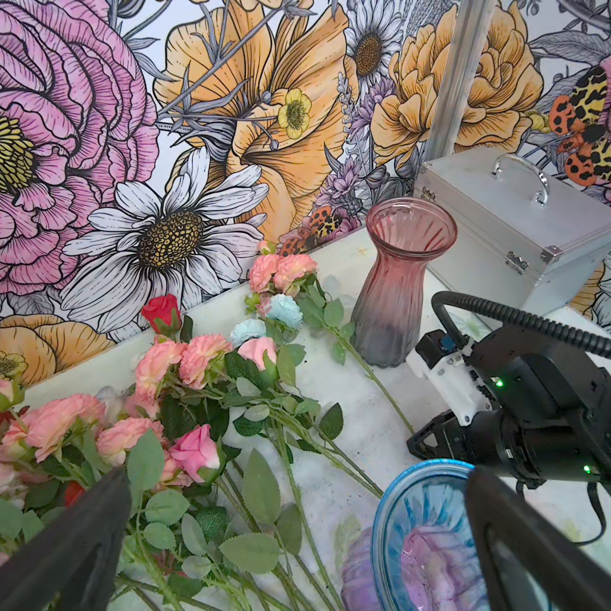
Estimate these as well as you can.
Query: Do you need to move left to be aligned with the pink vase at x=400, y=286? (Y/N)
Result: N.
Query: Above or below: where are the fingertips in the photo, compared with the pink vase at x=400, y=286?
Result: In the photo, the fingertips are below the pink vase at x=400, y=286.
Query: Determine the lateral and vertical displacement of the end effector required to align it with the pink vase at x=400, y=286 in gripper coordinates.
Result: You'd move 11.8 cm right and 8.7 cm down.
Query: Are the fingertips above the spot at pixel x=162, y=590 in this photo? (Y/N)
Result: Y.
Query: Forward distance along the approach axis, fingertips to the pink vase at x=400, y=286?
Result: Roughly 30.8 cm ahead of the tips.
